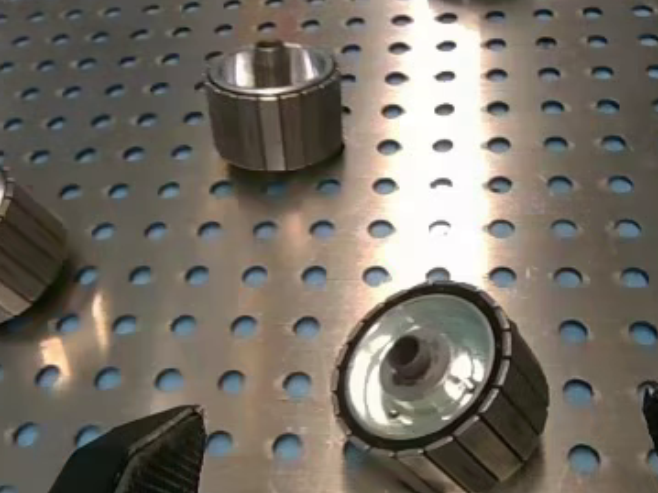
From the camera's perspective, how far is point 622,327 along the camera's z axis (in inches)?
6.24

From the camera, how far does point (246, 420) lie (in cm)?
15.5

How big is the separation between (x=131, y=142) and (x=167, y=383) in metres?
0.09

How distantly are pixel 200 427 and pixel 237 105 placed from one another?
0.348 ft

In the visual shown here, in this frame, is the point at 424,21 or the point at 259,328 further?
the point at 424,21

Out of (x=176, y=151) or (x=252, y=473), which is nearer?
(x=252, y=473)

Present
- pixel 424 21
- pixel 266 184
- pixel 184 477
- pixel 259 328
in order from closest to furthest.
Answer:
pixel 184 477, pixel 259 328, pixel 266 184, pixel 424 21

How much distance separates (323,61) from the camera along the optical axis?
20.3 cm

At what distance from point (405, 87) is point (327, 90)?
38 millimetres

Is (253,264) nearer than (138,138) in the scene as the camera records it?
Yes

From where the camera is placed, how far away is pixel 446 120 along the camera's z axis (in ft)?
0.70

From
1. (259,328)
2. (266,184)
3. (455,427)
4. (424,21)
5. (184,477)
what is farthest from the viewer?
(424,21)

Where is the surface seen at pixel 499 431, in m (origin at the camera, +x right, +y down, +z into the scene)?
(0.031, 0.034, 0.127)

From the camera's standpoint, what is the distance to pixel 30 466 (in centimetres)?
15.8

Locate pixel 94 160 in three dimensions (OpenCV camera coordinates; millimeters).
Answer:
(-70, -25, 222)

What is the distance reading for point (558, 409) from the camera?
147 millimetres

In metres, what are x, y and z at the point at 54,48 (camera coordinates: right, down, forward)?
(-0.099, -0.071, 0.272)

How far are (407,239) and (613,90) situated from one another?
80 millimetres

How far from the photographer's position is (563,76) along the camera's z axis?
219 millimetres

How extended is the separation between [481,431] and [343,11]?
6.94 inches

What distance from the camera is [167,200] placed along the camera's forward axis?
205mm

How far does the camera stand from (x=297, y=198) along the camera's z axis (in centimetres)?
19.9
